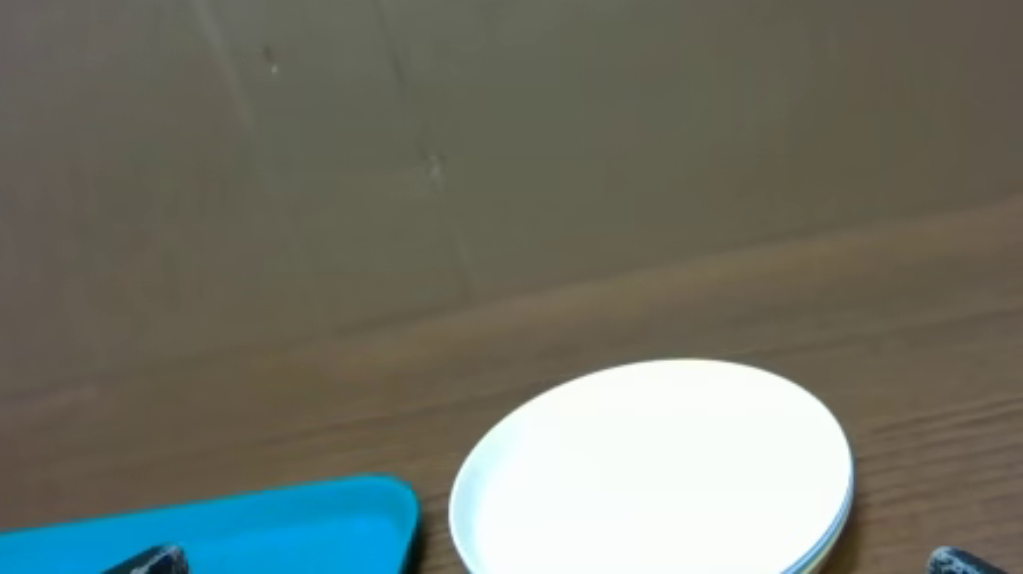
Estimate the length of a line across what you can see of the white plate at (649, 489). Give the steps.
Actual size ~ 18.0 cm
Opposite edges: (451, 525), (850, 458)
Apparent size = sqrt((850 - 451)**2 + (525 - 458)**2) = 405 px
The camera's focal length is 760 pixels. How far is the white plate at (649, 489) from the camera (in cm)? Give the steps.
Distance from the camera = focal length * actual size / apparent size = 760 * 18.0 / 405 = 33.8 cm
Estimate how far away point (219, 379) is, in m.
0.647
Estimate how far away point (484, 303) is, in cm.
64.2
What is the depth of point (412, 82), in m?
0.578
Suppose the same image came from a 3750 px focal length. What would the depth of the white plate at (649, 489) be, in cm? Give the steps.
Distance from the camera = focal length * actual size / apparent size = 3750 * 18.0 / 405 = 166.7 cm
